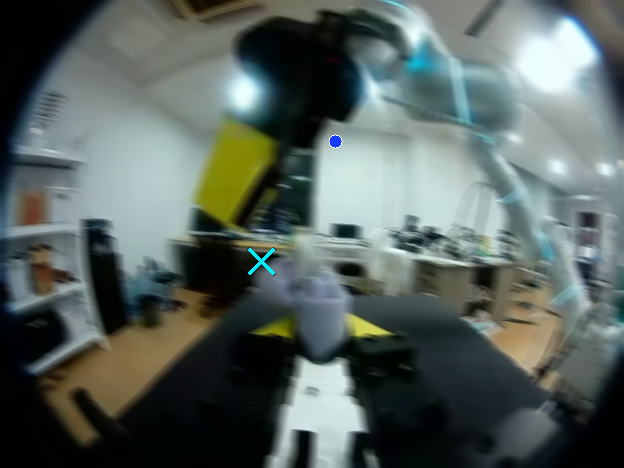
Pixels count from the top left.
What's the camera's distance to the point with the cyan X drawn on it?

Roughly 2.36 m.

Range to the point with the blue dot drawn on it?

It's about 2.78 m away.

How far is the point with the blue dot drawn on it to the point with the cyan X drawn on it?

Looks like 1.98 m.

